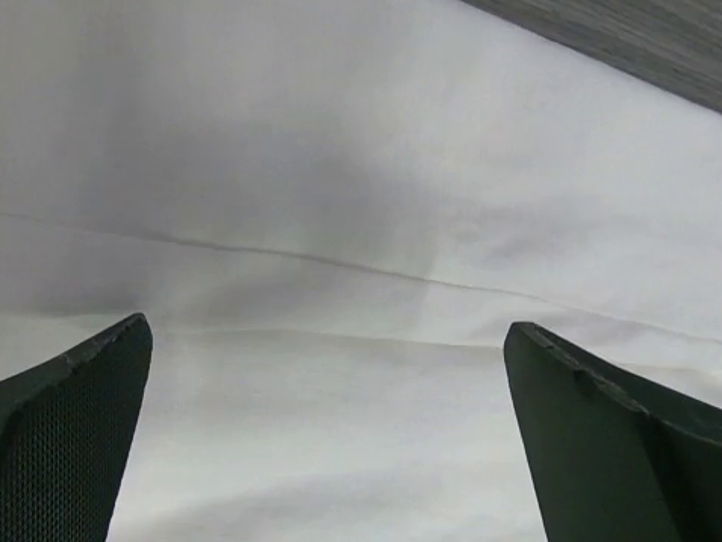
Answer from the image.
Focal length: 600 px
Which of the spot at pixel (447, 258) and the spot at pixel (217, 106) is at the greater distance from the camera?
The spot at pixel (447, 258).

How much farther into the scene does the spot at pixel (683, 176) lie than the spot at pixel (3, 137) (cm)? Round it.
10 centimeters.

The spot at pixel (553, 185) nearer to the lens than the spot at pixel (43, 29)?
No.

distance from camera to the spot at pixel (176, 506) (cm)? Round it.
20 centimeters.

